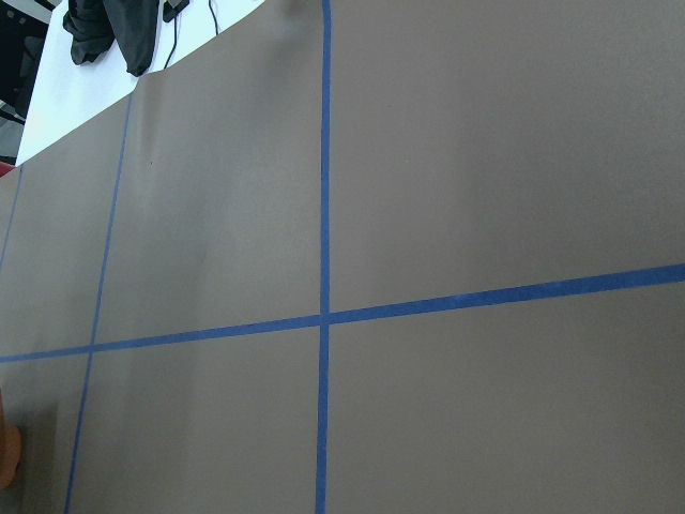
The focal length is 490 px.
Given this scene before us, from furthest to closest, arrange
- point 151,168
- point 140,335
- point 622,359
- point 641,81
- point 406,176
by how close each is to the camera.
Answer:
point 151,168 > point 140,335 > point 406,176 > point 641,81 > point 622,359

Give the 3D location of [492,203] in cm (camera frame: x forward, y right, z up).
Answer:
(36.0, 10.9, 3.7)

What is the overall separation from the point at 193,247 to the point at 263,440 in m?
0.242

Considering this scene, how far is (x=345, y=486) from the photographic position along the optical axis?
377 mm

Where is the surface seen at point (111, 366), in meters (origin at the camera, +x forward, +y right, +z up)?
(0.617, -0.289, -0.140)

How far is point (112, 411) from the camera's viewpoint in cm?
59.2

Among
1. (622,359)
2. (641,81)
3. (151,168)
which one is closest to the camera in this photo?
(622,359)

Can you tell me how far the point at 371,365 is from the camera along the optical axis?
0.389 meters

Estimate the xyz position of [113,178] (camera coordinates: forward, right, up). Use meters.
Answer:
(0.738, -0.342, 0.115)

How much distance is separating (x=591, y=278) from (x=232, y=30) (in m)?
0.534

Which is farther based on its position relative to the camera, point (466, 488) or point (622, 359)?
point (466, 488)

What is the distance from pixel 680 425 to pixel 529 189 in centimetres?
16.8

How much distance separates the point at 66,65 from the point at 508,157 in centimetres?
131.4

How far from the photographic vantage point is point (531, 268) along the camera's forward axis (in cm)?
33.2

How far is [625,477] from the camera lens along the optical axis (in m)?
0.273

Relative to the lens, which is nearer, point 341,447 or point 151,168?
point 341,447

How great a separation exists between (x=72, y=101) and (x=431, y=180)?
1129mm

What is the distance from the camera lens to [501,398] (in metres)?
0.323

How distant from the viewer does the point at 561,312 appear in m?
0.314

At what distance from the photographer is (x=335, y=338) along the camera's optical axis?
1.365ft

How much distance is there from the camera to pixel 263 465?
431 millimetres

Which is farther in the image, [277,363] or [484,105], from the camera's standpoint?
[277,363]

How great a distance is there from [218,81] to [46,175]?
1.601 ft
